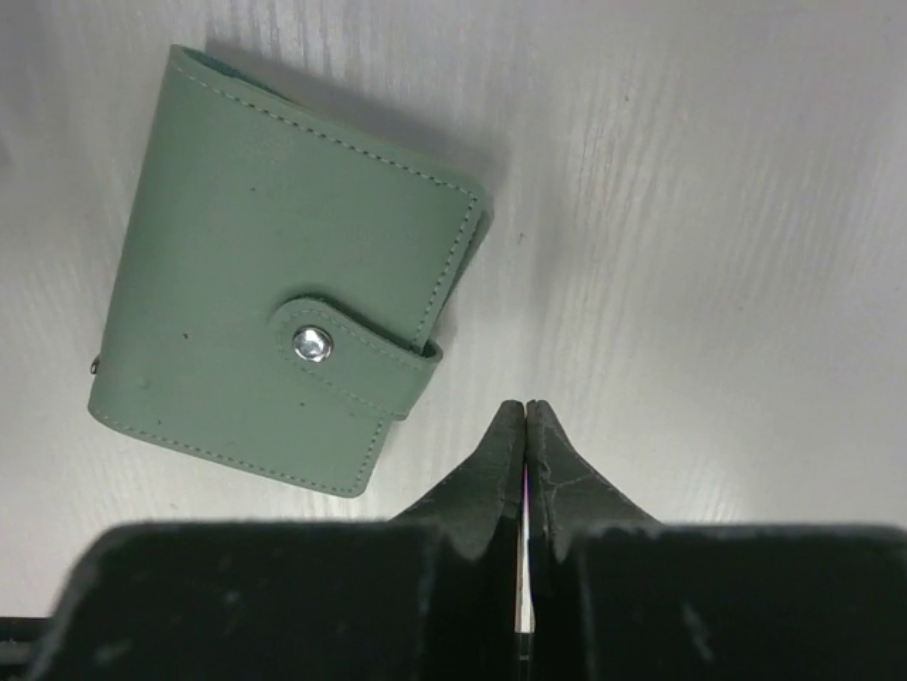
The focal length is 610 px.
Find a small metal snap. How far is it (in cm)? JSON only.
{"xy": [311, 341], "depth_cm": 15.5}
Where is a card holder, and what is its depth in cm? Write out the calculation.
Pixel: (306, 230)
Endpoints: (128, 233), (433, 323)
Size in pixels = √((433 - 128)² + (323 - 233)²) = 318 px
Real size ≈ 7.6 cm
Distance = focal length · real size / size in pixels = 610 · 7.6 / 318 = 14.6 cm
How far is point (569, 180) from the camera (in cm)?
15.9
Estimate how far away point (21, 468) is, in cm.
19.3
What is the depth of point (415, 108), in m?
0.149
